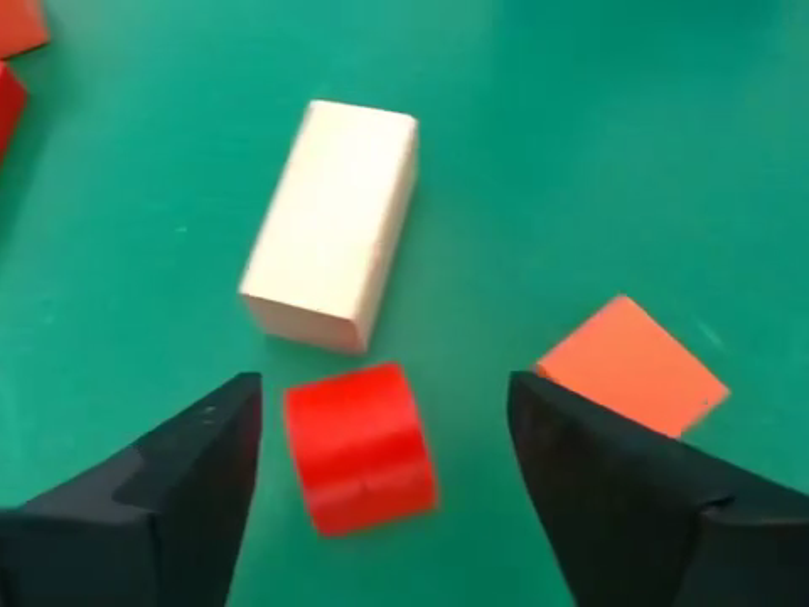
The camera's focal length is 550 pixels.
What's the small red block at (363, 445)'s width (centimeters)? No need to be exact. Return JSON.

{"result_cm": 3}

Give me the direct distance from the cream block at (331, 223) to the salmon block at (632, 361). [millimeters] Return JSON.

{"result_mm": 81}

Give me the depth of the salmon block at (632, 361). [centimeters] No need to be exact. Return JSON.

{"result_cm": 13}

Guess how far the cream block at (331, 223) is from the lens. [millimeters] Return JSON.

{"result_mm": 136}

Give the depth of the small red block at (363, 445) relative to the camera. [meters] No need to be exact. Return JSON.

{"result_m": 0.12}

